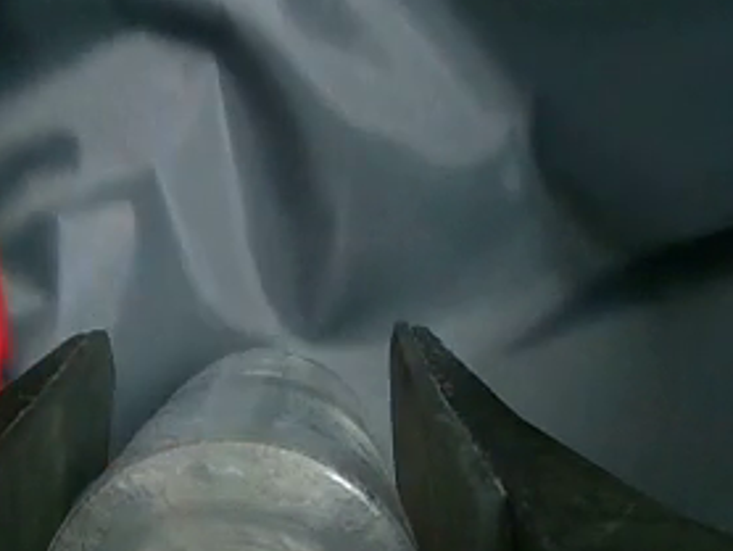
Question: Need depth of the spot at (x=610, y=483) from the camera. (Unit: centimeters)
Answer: 9.3 centimeters

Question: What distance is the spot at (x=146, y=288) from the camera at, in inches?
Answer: 8.5 inches

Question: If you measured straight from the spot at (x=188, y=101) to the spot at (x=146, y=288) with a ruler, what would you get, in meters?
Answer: 0.040 meters

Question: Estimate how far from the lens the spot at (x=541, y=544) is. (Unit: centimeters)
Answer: 7.7 centimeters

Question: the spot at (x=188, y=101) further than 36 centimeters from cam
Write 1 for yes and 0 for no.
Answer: 0

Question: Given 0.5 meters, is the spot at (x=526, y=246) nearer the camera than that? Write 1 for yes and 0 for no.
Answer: 1

